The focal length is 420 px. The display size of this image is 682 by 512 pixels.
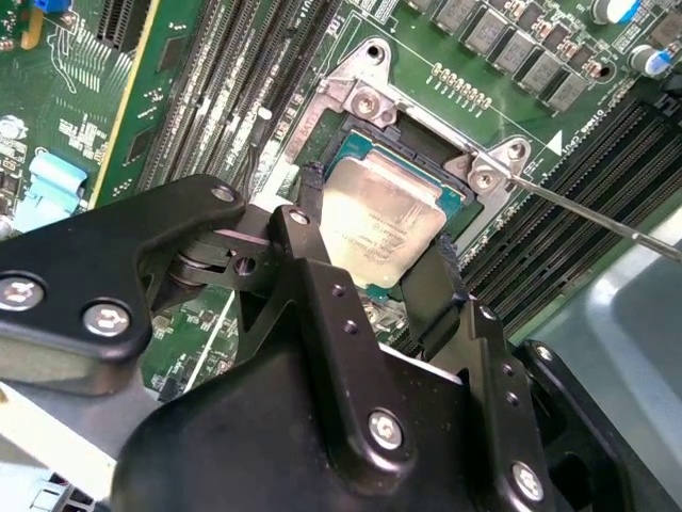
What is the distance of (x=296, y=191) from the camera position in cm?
14.7

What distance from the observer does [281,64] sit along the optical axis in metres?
0.13

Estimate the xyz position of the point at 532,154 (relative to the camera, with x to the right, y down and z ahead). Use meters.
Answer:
(0.064, -0.033, 0.140)

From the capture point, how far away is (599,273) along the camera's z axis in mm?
163

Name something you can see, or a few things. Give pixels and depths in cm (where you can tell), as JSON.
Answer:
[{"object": "cpu", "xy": [385, 208], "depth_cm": 14.2}, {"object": "thin wire locking lever", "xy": [597, 219]}]

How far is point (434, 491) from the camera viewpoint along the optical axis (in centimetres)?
6.4

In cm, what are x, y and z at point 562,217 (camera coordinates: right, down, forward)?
(7.8, -1.3, 14.7)

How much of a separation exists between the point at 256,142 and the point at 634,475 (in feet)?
0.43

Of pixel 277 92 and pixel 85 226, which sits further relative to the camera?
pixel 277 92

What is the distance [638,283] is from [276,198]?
13.6cm

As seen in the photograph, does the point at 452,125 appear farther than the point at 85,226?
Yes

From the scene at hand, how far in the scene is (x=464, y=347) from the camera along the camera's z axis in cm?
10.7

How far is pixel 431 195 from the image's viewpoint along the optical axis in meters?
0.14

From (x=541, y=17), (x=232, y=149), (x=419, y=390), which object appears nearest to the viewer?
(x=419, y=390)

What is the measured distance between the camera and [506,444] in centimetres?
7.2

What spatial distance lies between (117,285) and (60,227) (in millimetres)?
16

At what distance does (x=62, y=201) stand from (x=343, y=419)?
0.475 feet

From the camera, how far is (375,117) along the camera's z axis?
0.13 m
